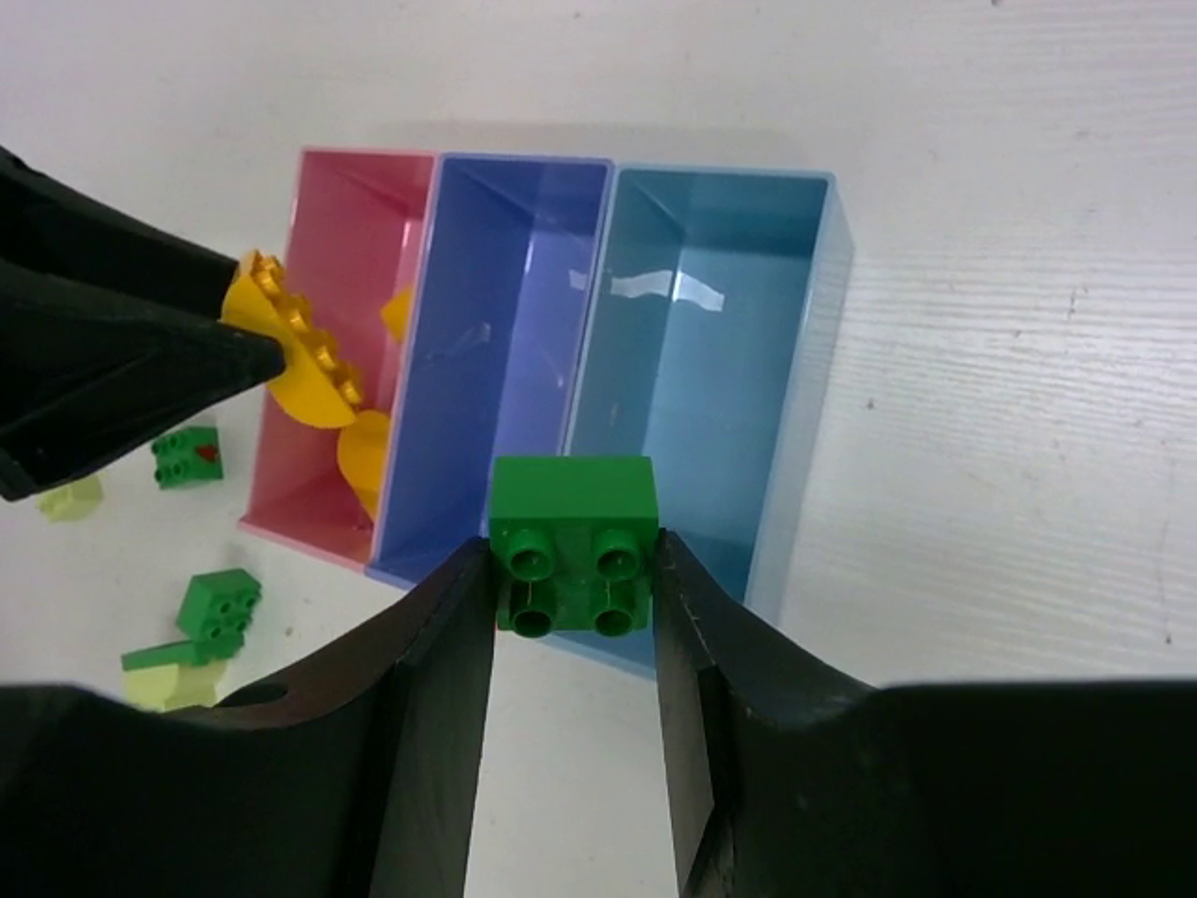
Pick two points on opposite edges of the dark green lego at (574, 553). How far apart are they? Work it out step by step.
True size ≈ 3.5 cm
Endpoints: (574, 457), (574, 629)
Size in pixels = 629 - 457 = 172 px
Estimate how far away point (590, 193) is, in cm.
28.7
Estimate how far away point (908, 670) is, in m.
0.28
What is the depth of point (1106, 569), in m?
0.25
